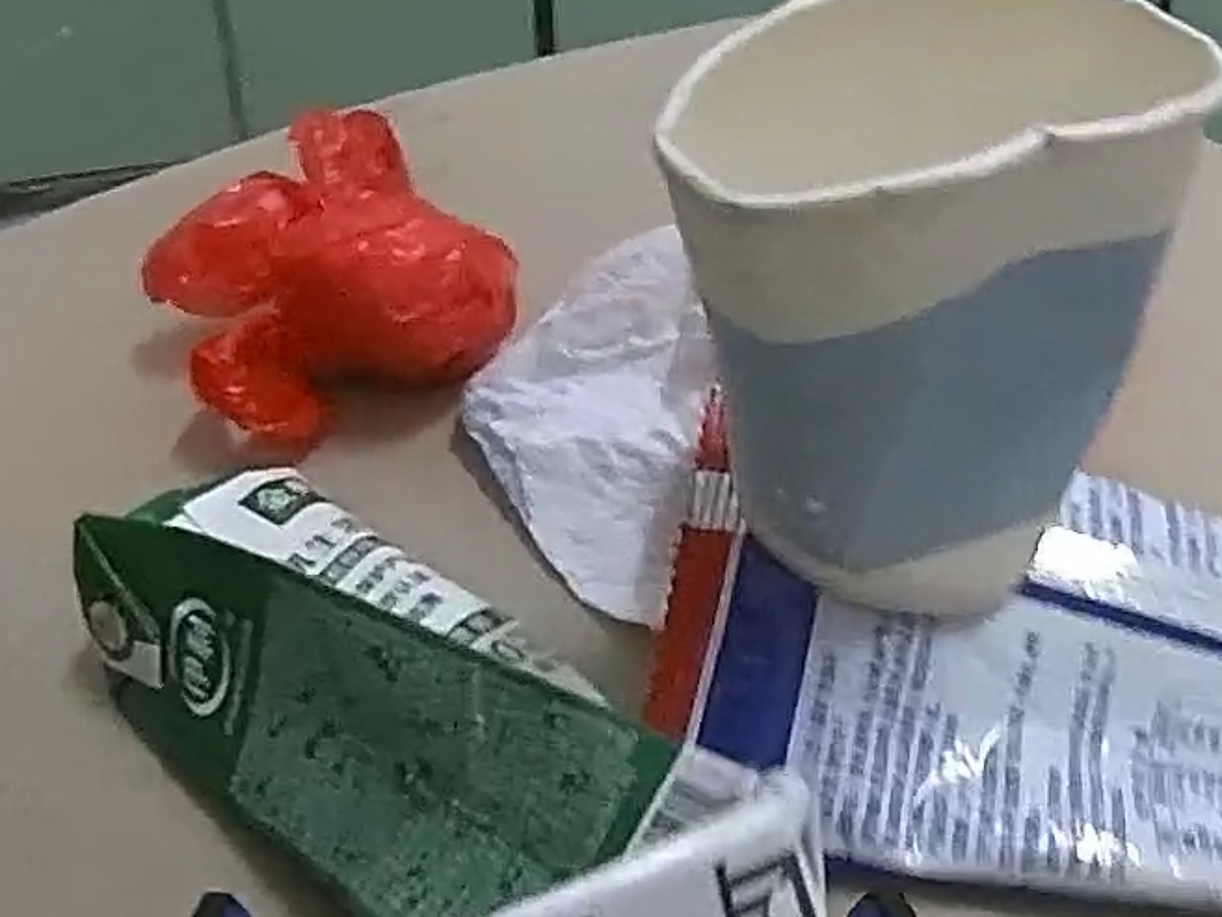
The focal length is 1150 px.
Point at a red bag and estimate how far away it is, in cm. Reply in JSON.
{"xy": [337, 272], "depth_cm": 22.7}
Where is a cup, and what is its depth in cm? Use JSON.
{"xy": [925, 181], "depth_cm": 10.1}
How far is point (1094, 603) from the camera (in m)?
0.16
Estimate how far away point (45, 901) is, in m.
0.16
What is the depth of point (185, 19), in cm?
139.5
